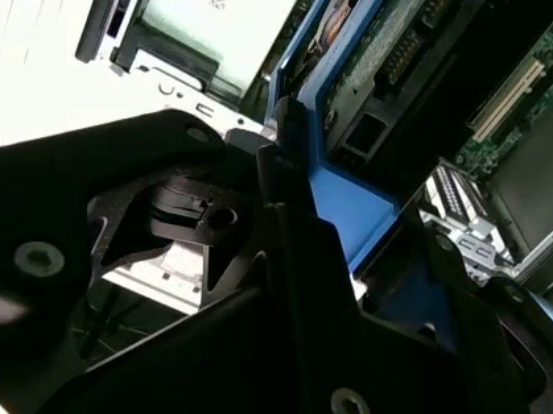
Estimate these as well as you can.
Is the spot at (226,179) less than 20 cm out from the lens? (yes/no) Yes.
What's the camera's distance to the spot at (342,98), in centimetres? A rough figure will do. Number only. 15
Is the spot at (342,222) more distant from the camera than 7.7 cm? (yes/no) Yes.
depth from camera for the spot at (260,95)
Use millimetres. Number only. 335
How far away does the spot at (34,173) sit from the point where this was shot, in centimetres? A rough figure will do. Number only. 8
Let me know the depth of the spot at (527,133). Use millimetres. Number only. 472
